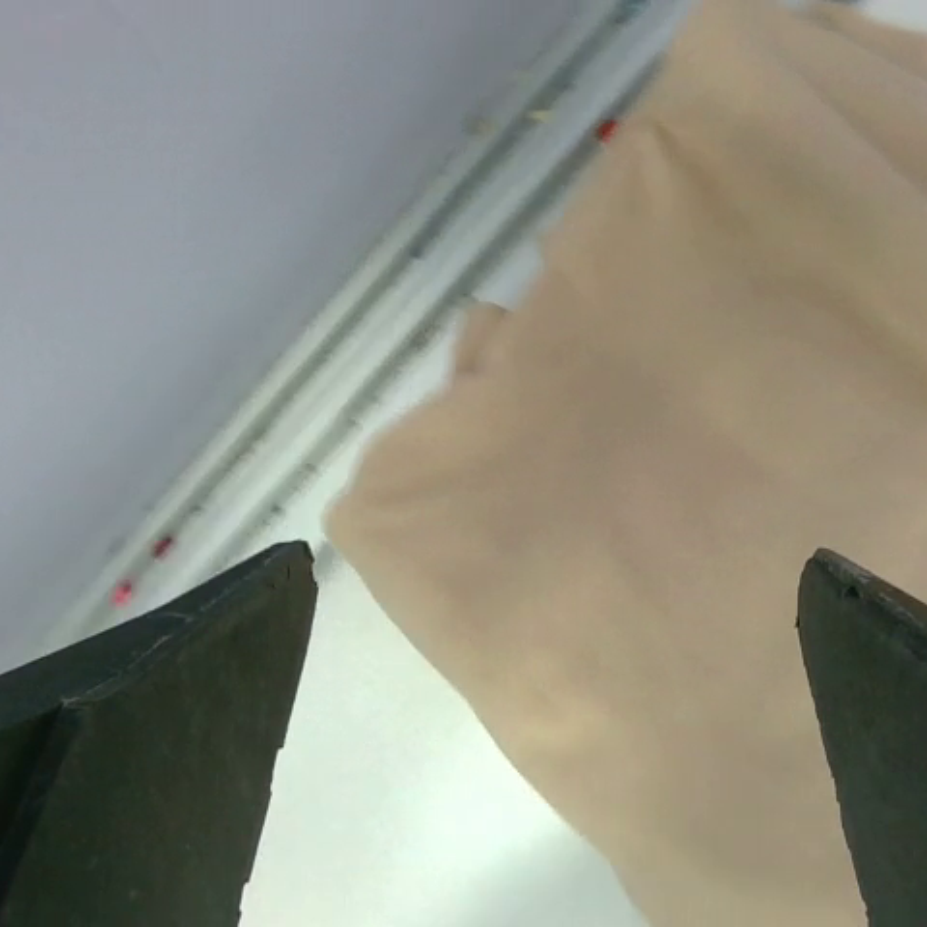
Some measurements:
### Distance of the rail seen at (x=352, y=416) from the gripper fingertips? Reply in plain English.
Approximately 0.175 metres.

